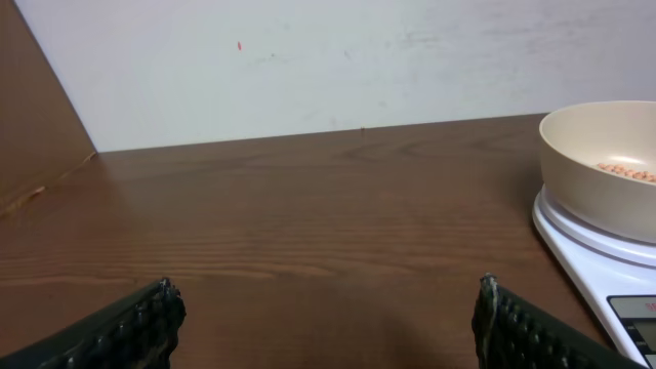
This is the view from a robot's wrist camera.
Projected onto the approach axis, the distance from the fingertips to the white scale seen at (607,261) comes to 138 mm.
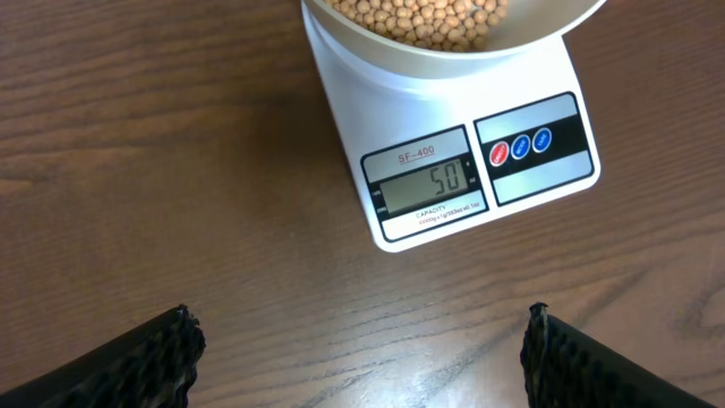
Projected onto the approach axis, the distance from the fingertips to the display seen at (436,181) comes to 136 mm.
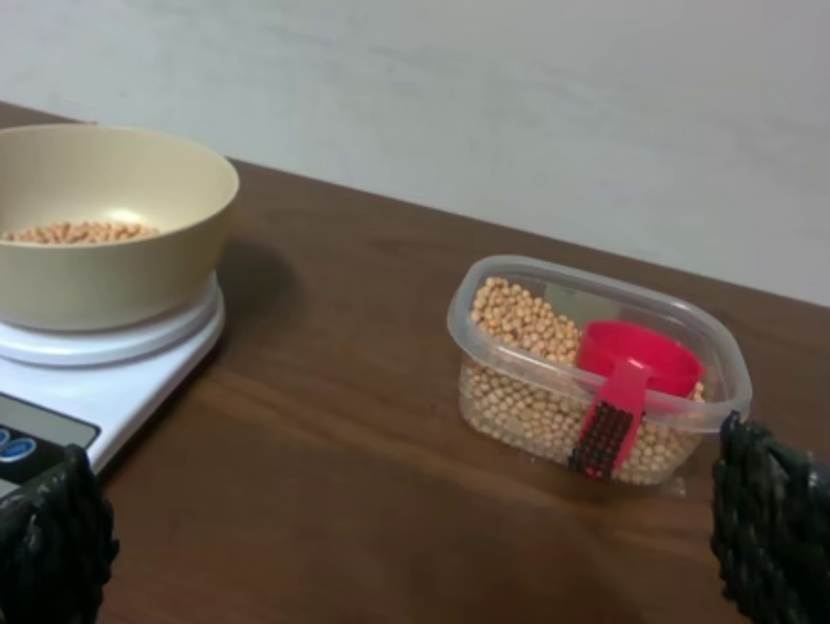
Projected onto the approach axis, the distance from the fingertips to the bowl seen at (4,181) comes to 286 mm.
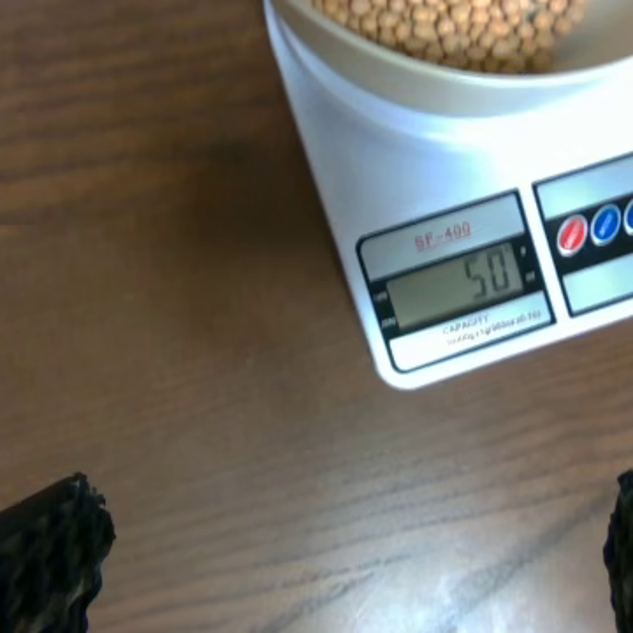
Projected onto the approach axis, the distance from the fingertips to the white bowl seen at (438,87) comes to 90 mm.
